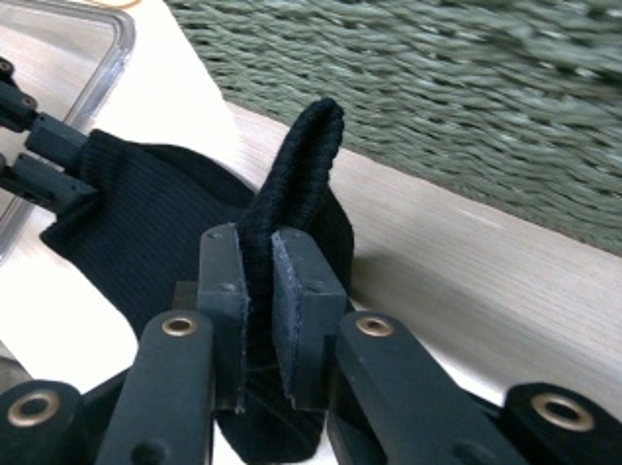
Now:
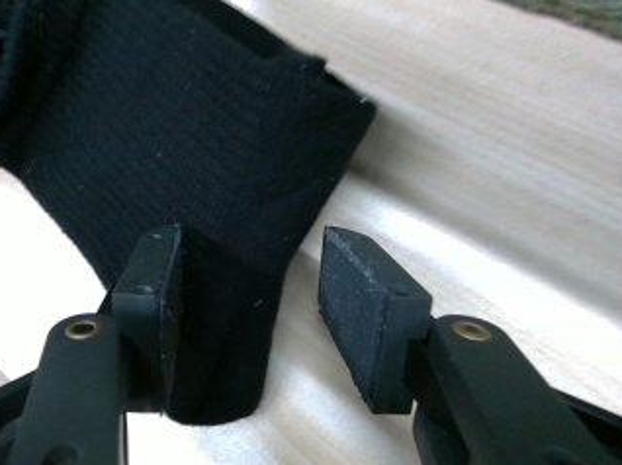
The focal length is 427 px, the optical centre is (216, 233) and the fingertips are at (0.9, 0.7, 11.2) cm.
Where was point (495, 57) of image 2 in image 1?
[392, 202]
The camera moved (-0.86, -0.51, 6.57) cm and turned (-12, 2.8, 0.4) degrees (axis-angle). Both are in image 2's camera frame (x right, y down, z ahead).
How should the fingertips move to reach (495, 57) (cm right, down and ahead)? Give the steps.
Match in image 1: (392, 202)
Lens distortion: small
Without the rotation = (392, 202) rotated by (12, -2.8, -0.4) degrees = (374, 110)
Disparity in x = 374 − 495 = -121 px
Pixels from centre = 374 − 216 = 158 px
Depth = (focal length × move right − pixels from centre × move ahead) ÷ disparity = (427 × (-0.86) − 158 × 6.57) ÷ (-121) = (-367.22 − 1038.06) ÷ (-121) = -1405.28 ÷ (-121) = 11.6 cm
Right of the camera ≈ 7.7 cm
Down from the camera ≈ -4.9 cm
From the fingertips = (right, down, depth) − fingertips = (7.7, -4.9, 11.6) − (0.9, 0.7, 11.2) = (6.8, -5.6, 0.4) cm
If I closed now, would that point be between the fingertips? no
